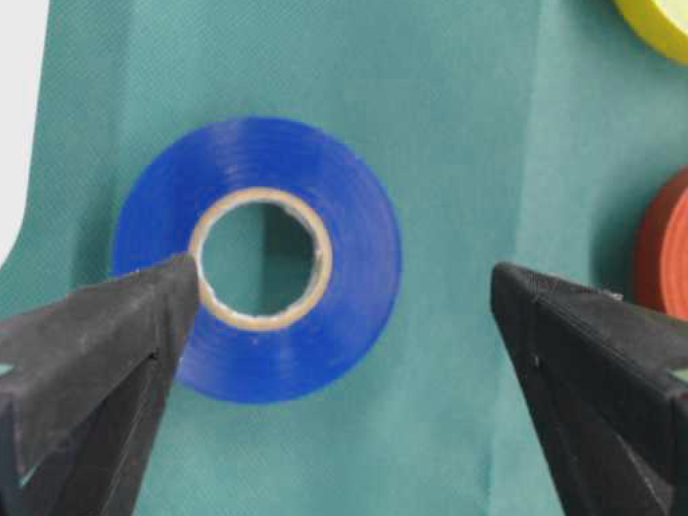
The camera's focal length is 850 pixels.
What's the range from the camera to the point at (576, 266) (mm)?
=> Roughly 250 millimetres.
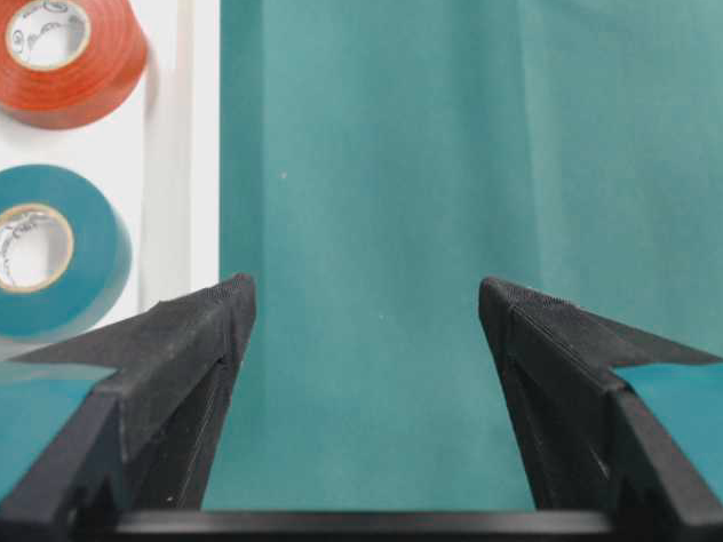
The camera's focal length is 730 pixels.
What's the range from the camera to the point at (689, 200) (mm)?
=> Roughly 318 millimetres.
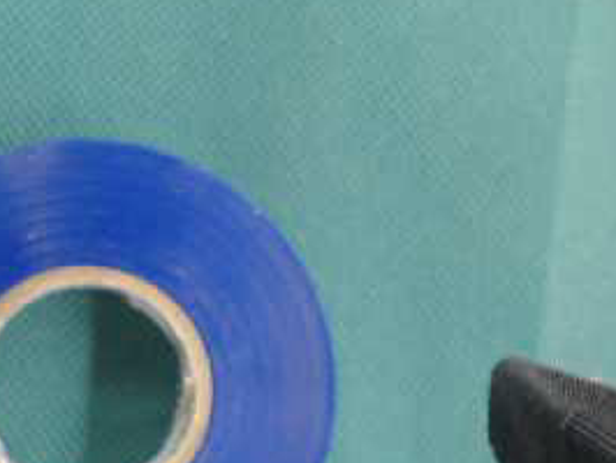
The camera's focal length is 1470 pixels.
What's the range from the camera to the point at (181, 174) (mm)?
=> Roughly 218 millimetres.
